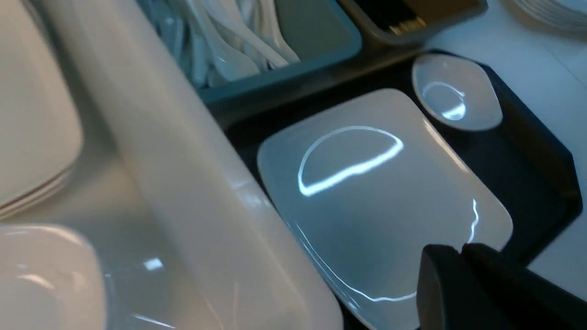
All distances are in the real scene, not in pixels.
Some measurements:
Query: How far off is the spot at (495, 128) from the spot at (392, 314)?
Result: 0.311 m.
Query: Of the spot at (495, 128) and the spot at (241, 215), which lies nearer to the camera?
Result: The spot at (241, 215).
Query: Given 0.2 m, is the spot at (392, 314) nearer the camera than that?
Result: No.
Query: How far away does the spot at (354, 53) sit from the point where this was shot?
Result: 0.436 m.
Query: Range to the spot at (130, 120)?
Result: 0.328 m.
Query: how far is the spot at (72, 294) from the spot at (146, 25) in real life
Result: 0.190 m.
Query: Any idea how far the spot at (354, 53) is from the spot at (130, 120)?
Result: 0.236 m.
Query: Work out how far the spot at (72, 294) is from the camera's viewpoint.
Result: 0.267 m.
